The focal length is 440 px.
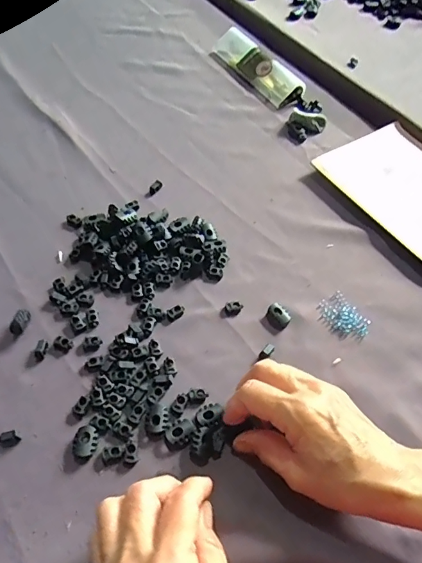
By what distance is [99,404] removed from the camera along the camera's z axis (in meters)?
0.332

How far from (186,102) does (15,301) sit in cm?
33.7

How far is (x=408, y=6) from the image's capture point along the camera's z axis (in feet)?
2.360

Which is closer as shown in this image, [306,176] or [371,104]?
[306,176]

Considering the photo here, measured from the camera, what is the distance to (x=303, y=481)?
276 mm

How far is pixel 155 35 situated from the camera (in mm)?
663

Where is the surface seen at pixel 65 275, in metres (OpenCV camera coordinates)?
(-0.133, -0.006, 0.404)

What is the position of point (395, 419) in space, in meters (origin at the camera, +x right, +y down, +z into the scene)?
(0.143, 0.107, 0.345)

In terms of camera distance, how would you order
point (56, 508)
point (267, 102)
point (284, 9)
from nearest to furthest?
point (56, 508) → point (267, 102) → point (284, 9)

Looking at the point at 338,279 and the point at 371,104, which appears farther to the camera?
the point at 371,104

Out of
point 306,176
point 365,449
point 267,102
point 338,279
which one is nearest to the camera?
point 365,449

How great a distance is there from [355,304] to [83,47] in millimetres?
509

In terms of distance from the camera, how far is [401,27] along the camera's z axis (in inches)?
27.05

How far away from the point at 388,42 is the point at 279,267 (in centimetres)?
45.9

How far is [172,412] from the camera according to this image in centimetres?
33.4

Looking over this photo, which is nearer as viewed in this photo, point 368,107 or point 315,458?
point 315,458

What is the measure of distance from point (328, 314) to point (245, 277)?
0.083 meters

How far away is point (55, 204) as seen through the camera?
17.87 inches

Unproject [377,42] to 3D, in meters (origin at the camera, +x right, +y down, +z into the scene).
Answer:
(0.248, -0.357, 0.661)

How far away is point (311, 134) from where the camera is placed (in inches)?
21.74

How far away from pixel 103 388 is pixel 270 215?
0.797 ft

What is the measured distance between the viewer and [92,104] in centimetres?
55.4

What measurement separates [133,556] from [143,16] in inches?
28.31
